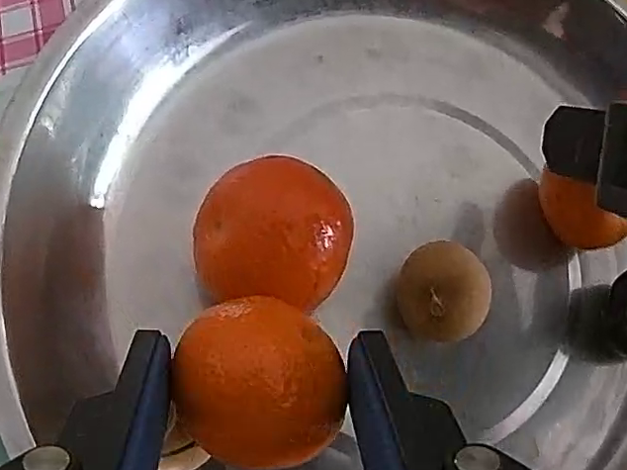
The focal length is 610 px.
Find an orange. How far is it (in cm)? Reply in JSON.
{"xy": [258, 377], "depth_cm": 10.7}
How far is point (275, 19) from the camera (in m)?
0.192
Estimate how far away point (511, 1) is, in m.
0.192
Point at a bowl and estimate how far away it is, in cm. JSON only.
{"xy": [402, 47], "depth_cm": 19.6}
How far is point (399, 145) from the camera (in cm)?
18.5
